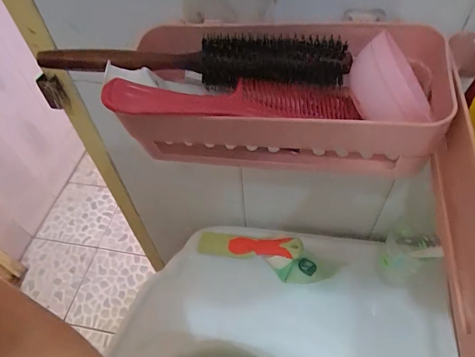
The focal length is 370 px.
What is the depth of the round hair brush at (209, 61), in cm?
31.1
